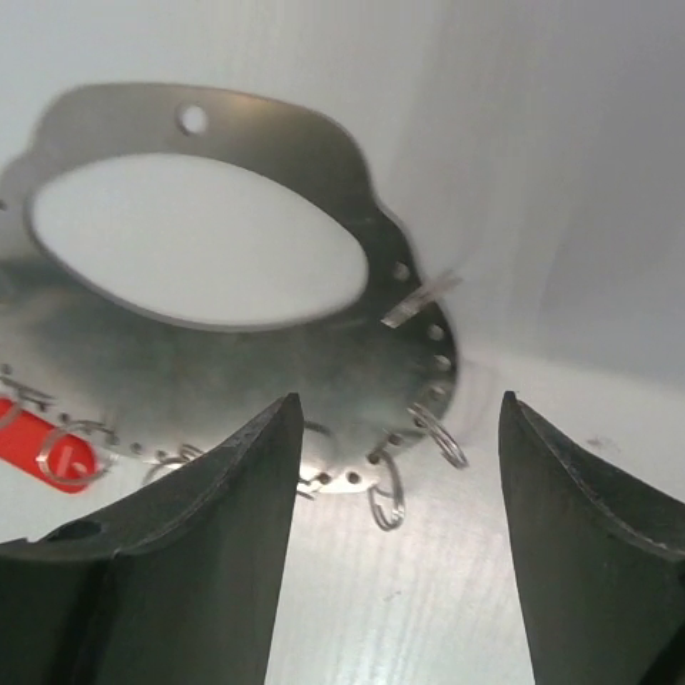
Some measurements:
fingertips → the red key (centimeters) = 15.4
